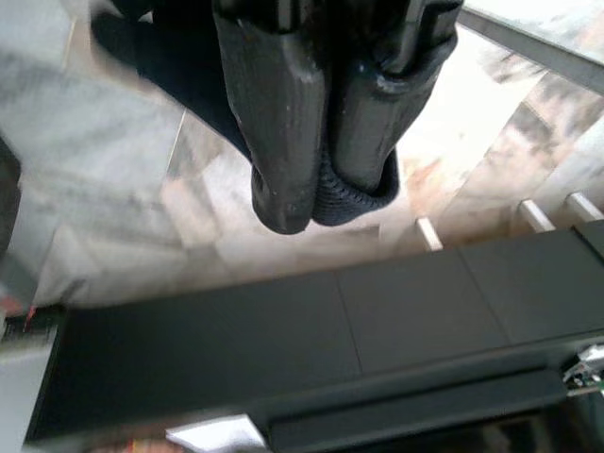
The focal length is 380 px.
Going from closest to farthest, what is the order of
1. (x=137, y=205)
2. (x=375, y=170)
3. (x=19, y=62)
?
(x=375, y=170), (x=19, y=62), (x=137, y=205)

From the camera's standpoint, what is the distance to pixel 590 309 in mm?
921

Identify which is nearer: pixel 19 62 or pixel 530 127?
pixel 19 62

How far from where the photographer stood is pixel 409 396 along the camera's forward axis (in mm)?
922

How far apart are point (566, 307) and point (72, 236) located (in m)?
1.36

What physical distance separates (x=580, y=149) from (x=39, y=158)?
1522 mm

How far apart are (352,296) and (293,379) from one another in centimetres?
25.8

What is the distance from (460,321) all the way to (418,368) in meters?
0.17

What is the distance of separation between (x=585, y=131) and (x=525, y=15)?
19.06 inches

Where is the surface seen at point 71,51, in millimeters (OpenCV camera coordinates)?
(-478, -372, 764)

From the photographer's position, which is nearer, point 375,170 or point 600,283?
point 375,170

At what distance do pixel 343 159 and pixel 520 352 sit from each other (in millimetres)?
979

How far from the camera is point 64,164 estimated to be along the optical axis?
0.93m

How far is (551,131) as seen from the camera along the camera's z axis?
1074 mm

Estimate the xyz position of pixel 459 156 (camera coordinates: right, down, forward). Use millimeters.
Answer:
(456, -220, 1085)

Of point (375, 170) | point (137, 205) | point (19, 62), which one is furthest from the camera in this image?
point (137, 205)

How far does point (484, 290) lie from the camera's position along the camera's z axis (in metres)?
0.97

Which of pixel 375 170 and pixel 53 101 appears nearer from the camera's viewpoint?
pixel 375 170

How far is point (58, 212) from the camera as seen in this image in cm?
102.1

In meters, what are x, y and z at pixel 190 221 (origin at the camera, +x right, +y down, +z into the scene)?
(-0.336, -0.031, 1.117)

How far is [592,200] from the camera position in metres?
1.32

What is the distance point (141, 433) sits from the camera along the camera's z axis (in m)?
0.86

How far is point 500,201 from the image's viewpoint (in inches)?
49.52
